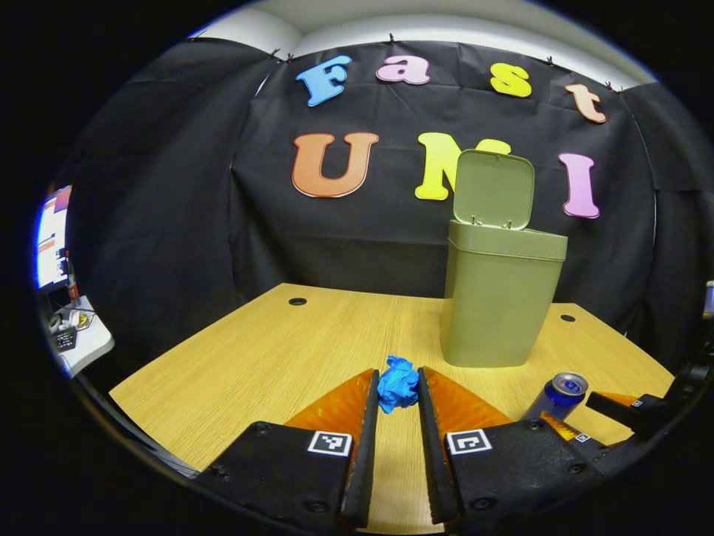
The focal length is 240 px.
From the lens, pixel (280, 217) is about 776 mm away.
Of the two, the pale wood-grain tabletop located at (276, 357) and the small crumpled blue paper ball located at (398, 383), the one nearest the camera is the small crumpled blue paper ball.
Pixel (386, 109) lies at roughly 666 mm from the camera.
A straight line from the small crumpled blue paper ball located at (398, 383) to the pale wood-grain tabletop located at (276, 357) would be 332 mm long.
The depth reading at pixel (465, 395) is 92 mm.
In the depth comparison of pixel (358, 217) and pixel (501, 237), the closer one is pixel (501, 237).
